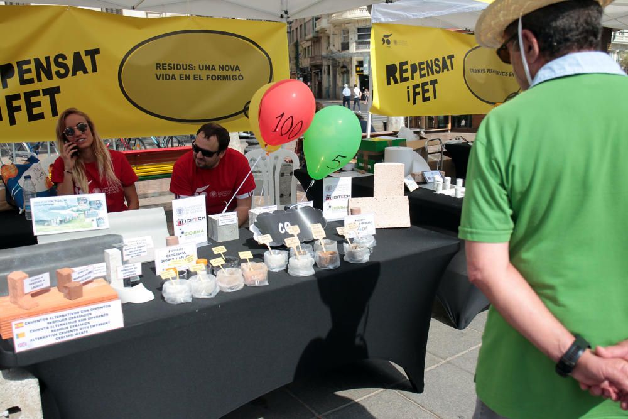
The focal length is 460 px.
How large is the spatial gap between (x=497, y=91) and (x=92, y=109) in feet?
14.0

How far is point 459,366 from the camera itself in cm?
252

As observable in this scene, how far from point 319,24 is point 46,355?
46.2 meters

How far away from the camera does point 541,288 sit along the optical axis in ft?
2.97

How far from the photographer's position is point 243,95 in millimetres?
3818

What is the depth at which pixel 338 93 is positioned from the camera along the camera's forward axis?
41875 mm

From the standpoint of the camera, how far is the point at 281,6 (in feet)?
12.4

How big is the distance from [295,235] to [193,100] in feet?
7.12

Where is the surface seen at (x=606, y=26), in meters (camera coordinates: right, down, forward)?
(3.81, -2.38, 5.94)

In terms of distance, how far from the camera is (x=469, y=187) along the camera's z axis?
92 cm

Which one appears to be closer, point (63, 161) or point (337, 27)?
point (63, 161)

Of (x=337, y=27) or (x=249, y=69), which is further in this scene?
(x=337, y=27)

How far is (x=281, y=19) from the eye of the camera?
3.87 meters

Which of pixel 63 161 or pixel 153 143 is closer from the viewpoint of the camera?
pixel 63 161

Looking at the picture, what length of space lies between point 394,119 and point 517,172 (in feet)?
32.9

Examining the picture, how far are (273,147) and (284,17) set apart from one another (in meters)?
1.83

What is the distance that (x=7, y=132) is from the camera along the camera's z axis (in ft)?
9.86

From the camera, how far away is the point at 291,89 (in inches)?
92.2

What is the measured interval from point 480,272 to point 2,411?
1275mm

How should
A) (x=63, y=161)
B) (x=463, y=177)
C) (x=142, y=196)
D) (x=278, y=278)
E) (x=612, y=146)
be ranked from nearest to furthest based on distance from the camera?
1. (x=612, y=146)
2. (x=278, y=278)
3. (x=63, y=161)
4. (x=463, y=177)
5. (x=142, y=196)

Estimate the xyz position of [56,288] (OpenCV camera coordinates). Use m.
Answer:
(-0.79, 0.24, 1.40)

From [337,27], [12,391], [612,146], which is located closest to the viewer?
[612,146]

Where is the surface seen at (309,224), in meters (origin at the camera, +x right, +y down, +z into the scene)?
(-0.02, 0.07, 2.20)
